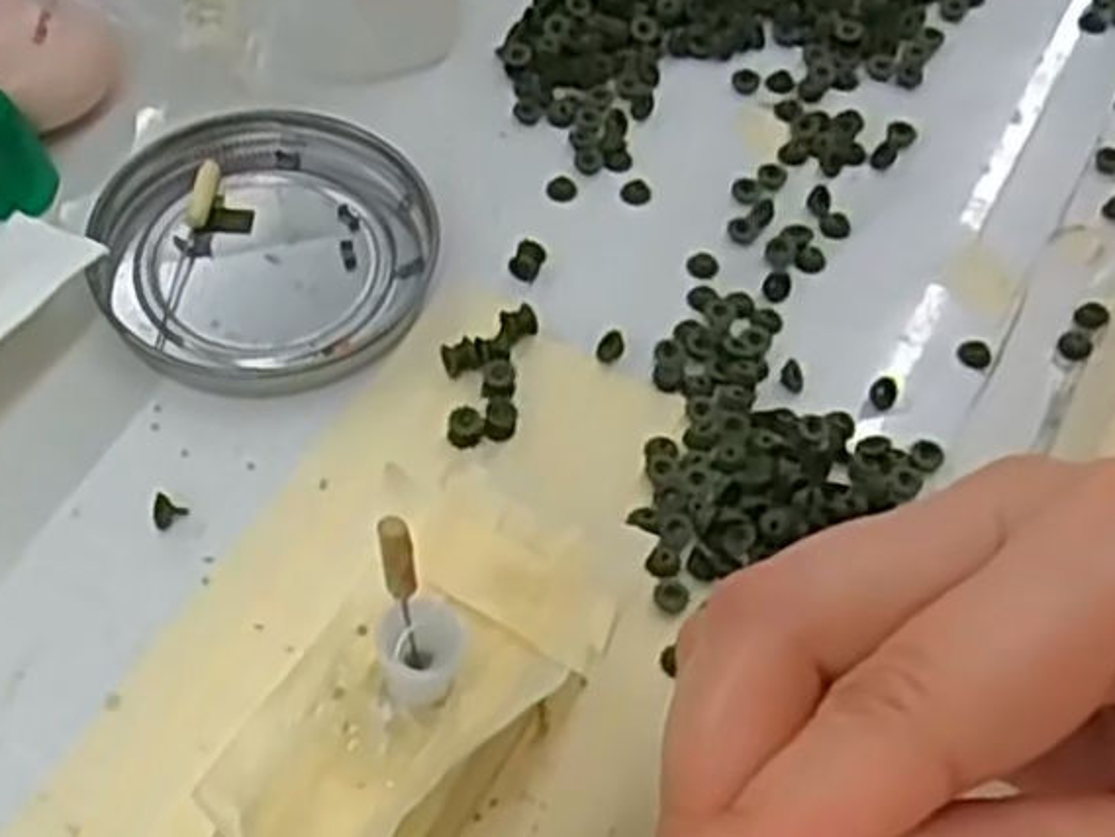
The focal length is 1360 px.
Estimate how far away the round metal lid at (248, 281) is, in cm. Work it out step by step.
Edges: (86, 233), (440, 233)
Real size ≈ 8.2 cm
Size in the image = 440 − 86 = 354 px
Distance = focal length × real size / size in the image = 1360 × 8.2 / 354 = 31.5 cm
